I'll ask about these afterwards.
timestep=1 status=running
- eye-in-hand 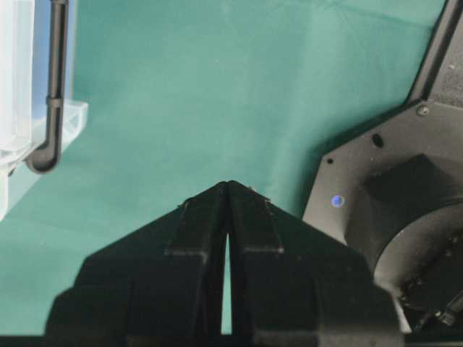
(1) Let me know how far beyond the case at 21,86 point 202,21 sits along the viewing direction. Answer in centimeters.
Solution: ~13.1 centimeters
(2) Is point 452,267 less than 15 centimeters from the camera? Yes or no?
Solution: no
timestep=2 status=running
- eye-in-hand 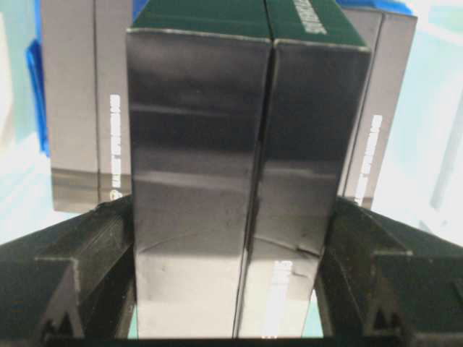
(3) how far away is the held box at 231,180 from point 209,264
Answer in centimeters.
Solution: ~2.8 centimeters
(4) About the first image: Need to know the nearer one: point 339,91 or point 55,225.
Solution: point 339,91
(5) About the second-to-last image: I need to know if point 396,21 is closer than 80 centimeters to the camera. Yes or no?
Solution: yes
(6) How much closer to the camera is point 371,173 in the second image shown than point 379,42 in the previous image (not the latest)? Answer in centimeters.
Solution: 5.1 centimeters
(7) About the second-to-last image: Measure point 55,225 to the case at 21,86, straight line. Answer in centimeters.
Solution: ~23.4 centimeters
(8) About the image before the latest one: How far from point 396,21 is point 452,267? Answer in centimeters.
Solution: ~18.1 centimeters
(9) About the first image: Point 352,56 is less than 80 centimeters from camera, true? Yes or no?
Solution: yes
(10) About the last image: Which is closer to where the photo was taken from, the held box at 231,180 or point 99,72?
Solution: the held box at 231,180
